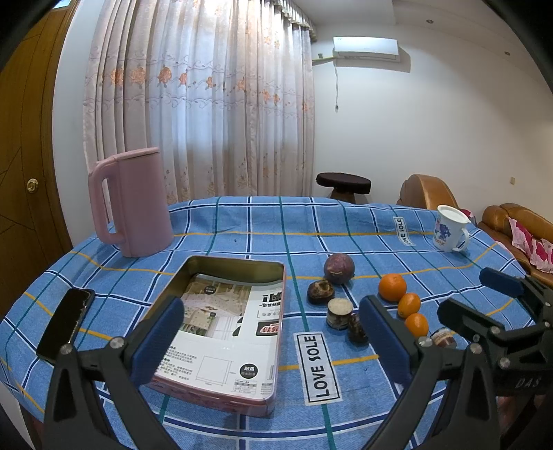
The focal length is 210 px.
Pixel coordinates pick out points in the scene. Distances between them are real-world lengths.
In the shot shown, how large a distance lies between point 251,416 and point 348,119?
2.778 metres

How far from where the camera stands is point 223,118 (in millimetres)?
1240

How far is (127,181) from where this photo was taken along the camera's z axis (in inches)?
12.65

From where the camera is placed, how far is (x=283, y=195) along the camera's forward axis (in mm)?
2202

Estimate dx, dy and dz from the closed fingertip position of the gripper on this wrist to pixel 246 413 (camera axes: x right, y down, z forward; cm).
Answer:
(-2.0, 12.0, 0.7)

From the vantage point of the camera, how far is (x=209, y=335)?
0.747ft

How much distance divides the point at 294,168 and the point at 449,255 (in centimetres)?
195.6

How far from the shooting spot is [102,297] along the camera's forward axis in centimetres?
25.9

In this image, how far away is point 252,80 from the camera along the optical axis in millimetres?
1283

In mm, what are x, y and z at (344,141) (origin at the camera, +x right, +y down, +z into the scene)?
(918, -1181, 2332)

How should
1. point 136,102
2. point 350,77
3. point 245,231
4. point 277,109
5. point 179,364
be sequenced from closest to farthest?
point 179,364 → point 245,231 → point 136,102 → point 277,109 → point 350,77

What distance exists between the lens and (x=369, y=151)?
223.1 cm

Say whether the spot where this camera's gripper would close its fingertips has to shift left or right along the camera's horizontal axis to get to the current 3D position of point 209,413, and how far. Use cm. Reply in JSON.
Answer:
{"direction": "left", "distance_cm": 5.6}

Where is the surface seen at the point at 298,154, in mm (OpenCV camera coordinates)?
(311, -906, 2198)

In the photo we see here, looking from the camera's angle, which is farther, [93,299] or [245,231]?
[245,231]

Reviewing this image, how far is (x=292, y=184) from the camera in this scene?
222.7 centimetres

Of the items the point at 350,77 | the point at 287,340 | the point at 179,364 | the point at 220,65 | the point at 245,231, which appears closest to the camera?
the point at 179,364

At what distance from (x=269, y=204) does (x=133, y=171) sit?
1.044 feet

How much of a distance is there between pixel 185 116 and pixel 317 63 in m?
2.125

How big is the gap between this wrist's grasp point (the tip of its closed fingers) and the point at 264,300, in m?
0.165

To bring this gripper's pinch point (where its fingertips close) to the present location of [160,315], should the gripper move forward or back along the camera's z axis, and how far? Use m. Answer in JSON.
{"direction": "back", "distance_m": 0.047}

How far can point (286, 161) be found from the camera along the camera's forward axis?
2.088m

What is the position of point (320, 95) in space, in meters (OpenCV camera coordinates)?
(0.633, -1.782, 2.175)

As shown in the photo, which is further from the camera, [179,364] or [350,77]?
[350,77]

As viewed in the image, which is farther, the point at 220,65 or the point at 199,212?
the point at 220,65

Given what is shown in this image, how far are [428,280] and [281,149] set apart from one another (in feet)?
6.252

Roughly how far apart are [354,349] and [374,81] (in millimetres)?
2807
